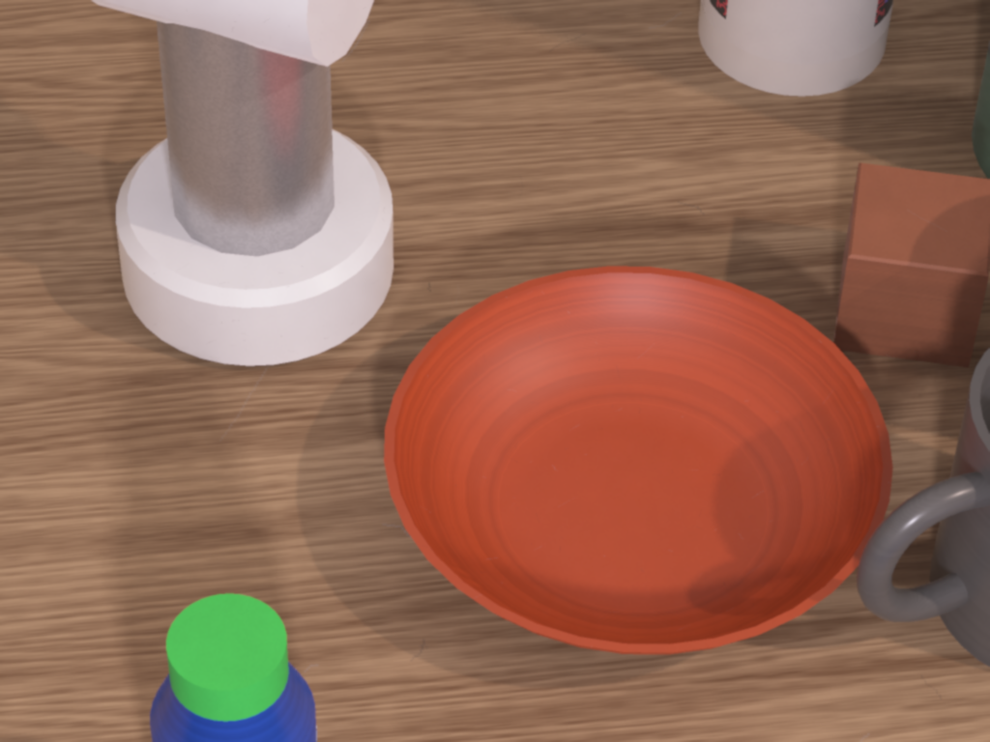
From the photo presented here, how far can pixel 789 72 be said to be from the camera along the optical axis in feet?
3.191

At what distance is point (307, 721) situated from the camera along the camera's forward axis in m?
0.704

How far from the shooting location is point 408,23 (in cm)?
100.2

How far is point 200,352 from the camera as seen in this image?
0.882 meters

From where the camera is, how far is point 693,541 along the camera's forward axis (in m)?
0.837

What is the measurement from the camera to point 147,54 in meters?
0.988

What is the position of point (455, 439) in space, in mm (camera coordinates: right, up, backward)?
(-12, -21, -852)

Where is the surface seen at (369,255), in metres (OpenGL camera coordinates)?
(-0.040, 0.037, -0.878)

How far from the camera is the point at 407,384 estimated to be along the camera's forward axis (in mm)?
843

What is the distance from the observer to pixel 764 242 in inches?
36.63

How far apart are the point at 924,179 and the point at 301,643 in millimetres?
254

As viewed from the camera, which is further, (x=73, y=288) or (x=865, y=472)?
(x=73, y=288)

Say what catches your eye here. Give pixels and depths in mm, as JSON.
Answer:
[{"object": "mug", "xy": [954, 540], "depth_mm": 800}]

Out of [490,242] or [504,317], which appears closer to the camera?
[504,317]

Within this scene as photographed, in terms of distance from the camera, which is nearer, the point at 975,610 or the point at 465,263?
the point at 975,610

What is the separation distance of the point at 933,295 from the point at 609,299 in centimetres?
10.3

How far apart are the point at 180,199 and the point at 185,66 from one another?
0.063 m

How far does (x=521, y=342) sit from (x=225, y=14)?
0.501 ft
